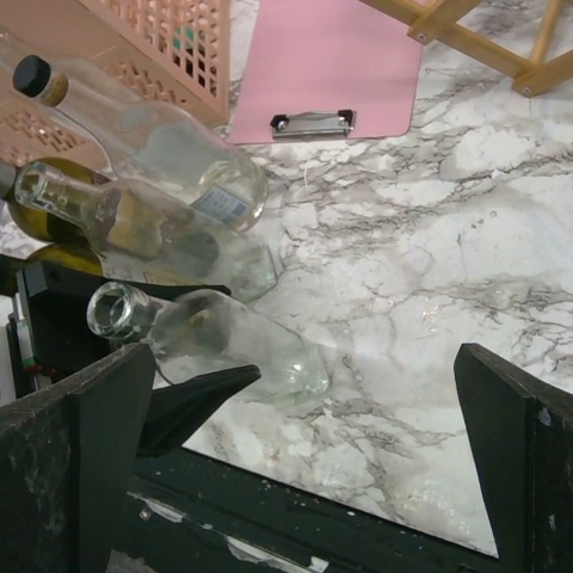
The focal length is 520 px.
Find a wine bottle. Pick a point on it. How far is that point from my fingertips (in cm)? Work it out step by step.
Where the fingertips would meet: at (305, 355), depth ≈ 14.9 cm
Wine bottle: at (164, 152), depth ≈ 45.4 cm
Ahead = object depth - fingertip depth = 45.4 - 14.9 = 30.5 cm
Right of the fingertips ≈ -13.5 cm
Down from the fingertips ≈ -14.0 cm
Total distance = √(ahead² + right² + down²) = √(30.5² + (-13.5)² + (-14.0)²) = 36.2 cm
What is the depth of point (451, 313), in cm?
44.7
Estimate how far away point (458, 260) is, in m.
0.453
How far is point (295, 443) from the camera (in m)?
0.489
